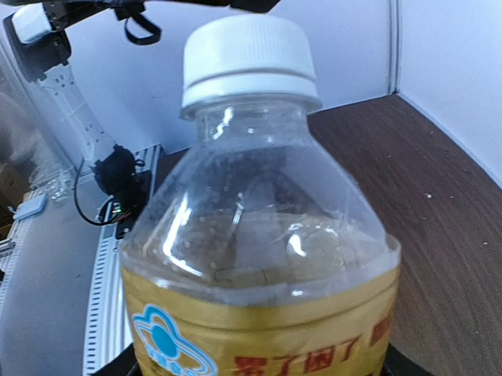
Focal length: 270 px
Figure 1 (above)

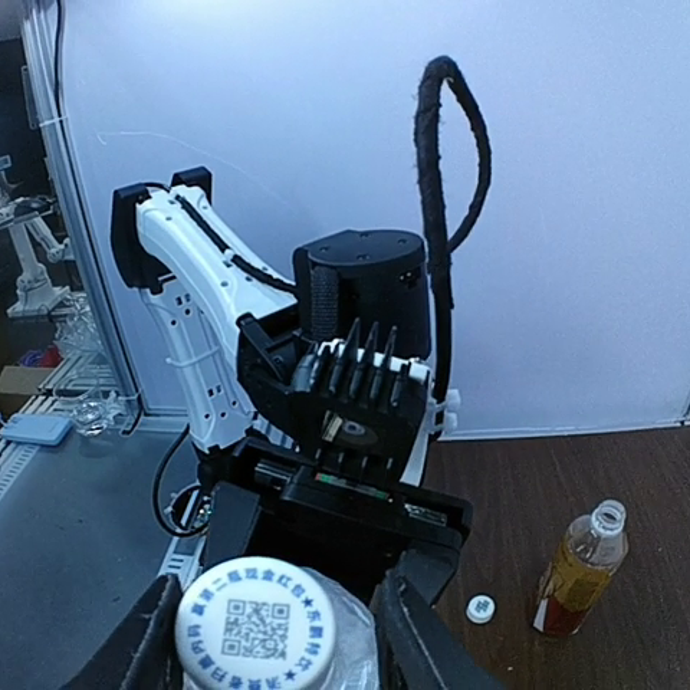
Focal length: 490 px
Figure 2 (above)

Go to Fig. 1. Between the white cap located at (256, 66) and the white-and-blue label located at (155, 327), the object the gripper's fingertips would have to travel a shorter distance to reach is the white-and-blue label.
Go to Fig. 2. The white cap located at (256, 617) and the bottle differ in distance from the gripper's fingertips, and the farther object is the bottle.
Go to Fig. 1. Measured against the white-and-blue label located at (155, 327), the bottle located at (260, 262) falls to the right in the image.
